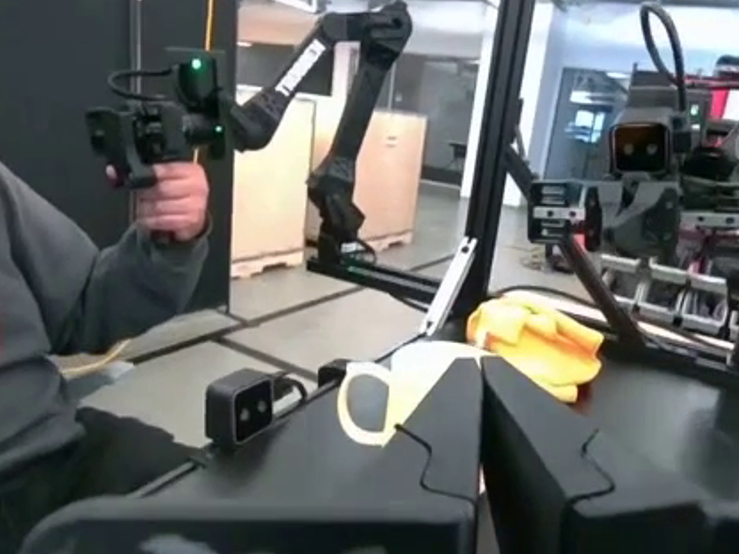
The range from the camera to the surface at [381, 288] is 88 cm.
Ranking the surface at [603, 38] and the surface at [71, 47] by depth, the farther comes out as the surface at [603, 38].
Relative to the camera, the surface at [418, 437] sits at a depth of 7 cm.
